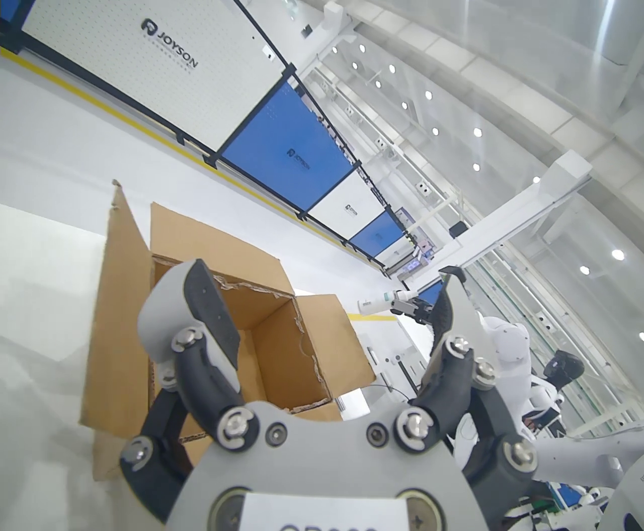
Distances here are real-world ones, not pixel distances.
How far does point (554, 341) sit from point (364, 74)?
27.015 feet

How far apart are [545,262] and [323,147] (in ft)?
20.62

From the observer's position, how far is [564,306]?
532.6 cm

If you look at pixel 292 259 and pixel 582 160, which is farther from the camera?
pixel 582 160

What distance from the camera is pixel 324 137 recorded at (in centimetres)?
266.3

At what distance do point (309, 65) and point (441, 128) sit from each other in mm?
3565

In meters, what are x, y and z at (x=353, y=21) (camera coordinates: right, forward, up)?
(0.651, 5.416, 5.876)

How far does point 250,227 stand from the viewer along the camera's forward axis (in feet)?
7.45

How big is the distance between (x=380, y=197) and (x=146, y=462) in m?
4.06

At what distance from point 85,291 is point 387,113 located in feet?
24.73

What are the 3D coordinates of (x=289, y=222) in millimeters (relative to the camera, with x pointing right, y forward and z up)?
(-463, 3103, 569)

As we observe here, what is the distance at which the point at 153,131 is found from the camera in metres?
1.89

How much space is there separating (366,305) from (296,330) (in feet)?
0.58

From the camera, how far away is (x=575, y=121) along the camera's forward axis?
12.651 feet

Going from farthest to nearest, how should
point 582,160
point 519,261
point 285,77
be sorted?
point 519,261 > point 582,160 > point 285,77

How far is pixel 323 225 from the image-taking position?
12.740 ft

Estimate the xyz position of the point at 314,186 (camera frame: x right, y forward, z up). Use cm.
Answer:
(-14.9, 316.9, 104.7)

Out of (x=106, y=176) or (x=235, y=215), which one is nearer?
(x=106, y=176)

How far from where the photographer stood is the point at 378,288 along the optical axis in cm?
473.5

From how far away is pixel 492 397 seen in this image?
77mm

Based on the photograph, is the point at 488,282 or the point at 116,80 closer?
the point at 116,80

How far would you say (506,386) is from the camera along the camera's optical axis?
0.47m

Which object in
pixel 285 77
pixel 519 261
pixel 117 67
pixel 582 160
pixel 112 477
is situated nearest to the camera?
pixel 112 477
